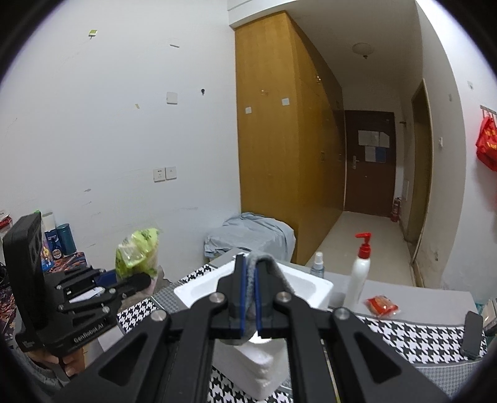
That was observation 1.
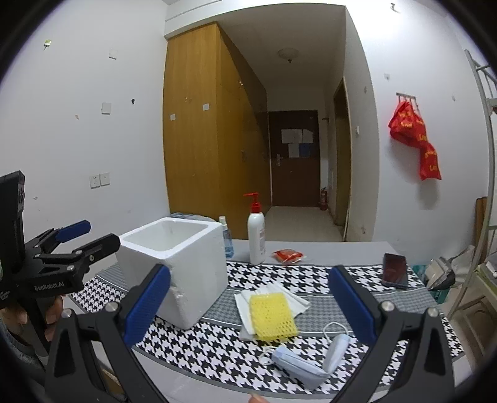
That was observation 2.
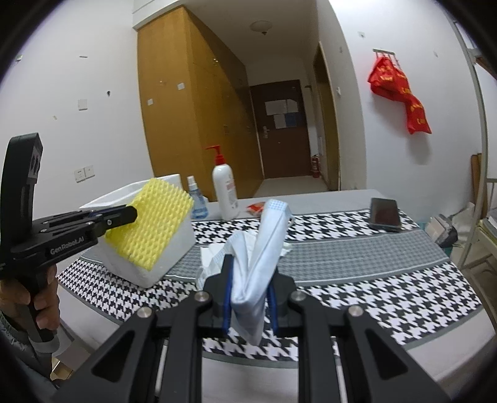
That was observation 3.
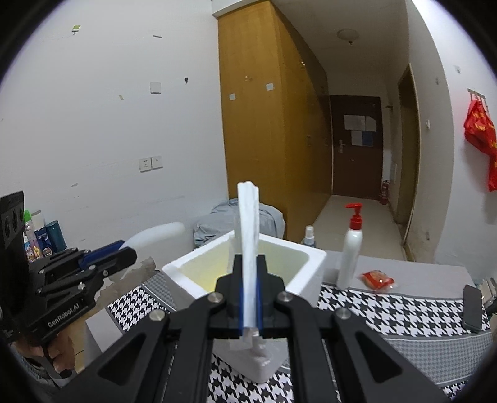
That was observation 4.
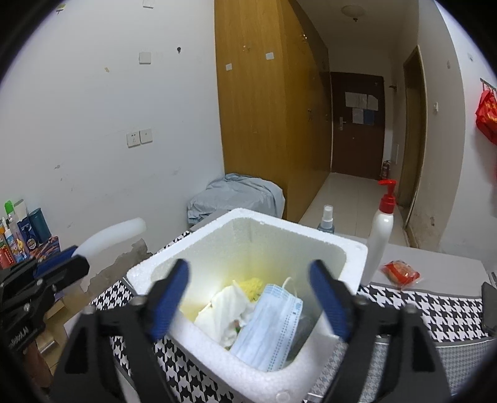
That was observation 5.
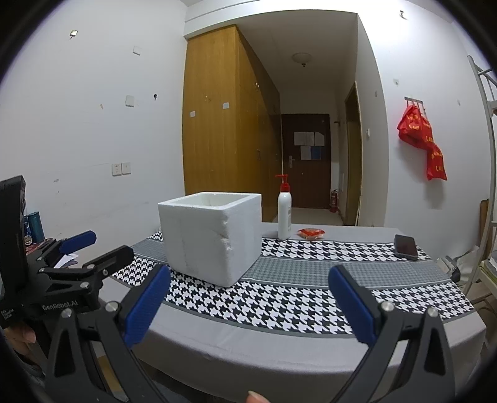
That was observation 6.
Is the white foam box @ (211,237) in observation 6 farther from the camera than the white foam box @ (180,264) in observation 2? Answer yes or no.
yes
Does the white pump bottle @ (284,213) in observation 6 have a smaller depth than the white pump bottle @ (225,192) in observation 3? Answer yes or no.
no
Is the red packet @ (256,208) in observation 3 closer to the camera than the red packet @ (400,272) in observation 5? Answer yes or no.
no
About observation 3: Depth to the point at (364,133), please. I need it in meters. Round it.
1.1 m
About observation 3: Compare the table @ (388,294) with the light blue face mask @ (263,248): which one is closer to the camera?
the light blue face mask
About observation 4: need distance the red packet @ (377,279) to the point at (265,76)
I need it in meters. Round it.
1.5 m
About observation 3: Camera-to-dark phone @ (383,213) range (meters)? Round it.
0.4 m
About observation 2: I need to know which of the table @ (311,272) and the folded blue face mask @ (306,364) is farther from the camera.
the table
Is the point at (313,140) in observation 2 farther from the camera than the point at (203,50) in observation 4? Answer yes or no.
yes
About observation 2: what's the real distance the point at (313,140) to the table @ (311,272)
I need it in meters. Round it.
3.7 m
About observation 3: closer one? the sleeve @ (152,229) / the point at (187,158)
the sleeve @ (152,229)
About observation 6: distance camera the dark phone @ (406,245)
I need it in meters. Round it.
0.4 m
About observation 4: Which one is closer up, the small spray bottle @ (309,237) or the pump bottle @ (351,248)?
the pump bottle
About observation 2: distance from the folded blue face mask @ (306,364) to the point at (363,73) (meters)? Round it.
1.8 m
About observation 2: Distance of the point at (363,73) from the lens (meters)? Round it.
1.0 m
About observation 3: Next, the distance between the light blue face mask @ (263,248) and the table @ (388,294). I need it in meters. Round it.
0.2 m
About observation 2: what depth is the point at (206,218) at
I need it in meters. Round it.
1.6 m
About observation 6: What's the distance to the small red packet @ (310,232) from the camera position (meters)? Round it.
0.6 m
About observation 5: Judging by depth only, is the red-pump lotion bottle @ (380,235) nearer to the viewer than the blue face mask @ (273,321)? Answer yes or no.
no
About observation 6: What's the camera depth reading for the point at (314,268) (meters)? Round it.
0.4 m
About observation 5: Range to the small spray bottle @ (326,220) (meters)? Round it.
0.3 m
